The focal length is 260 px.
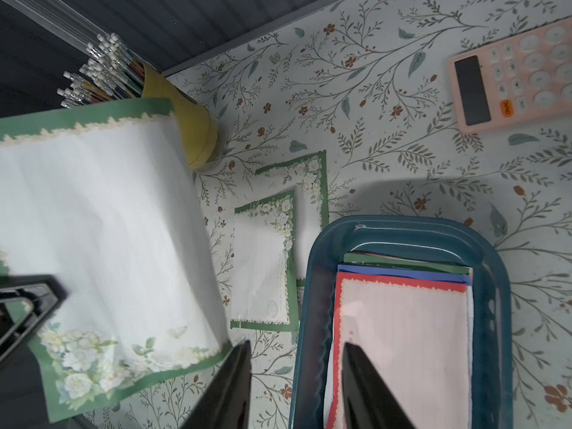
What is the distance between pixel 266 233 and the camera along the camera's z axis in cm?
38.6

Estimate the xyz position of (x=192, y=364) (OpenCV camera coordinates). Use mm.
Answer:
(-57, 87, 167)

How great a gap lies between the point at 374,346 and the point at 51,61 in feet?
2.467

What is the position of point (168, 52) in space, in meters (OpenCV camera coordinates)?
(-0.273, -0.356, 0.623)

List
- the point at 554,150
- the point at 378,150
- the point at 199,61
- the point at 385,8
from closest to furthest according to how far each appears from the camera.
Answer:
the point at 554,150
the point at 378,150
the point at 385,8
the point at 199,61

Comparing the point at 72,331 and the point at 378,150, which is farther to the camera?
the point at 378,150

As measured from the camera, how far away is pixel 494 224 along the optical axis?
24.2 centimetres

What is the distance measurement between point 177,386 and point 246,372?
434 mm

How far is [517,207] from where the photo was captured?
23.5 centimetres

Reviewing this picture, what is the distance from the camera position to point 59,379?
16.2cm

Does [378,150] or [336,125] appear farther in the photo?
[336,125]

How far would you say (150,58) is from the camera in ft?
2.149

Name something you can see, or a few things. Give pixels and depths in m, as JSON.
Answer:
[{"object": "pink calculator", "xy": [555, 66], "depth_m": 0.227}, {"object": "held sheet", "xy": [91, 224], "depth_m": 0.153}]

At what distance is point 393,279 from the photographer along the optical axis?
0.268m

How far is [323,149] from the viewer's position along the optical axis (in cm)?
36.5

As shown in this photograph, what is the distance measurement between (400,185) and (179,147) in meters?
0.240

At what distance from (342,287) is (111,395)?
21.4 centimetres

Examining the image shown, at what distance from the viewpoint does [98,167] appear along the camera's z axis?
0.147 meters
